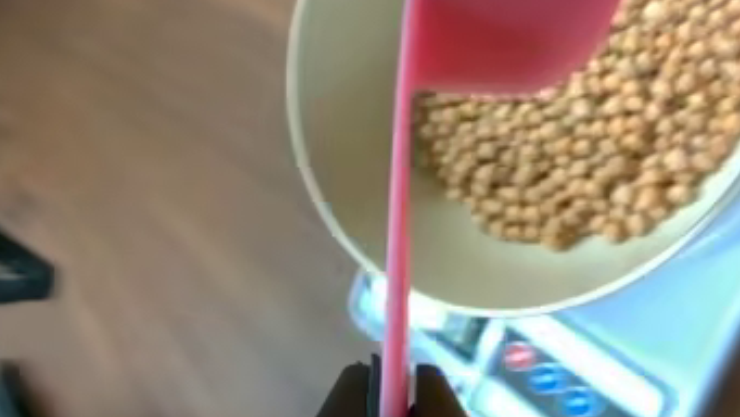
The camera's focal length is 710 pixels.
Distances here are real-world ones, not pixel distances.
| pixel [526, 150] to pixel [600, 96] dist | 3.1 cm |
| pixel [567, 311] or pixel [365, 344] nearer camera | pixel [567, 311] |
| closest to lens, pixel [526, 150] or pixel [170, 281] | pixel [526, 150] |
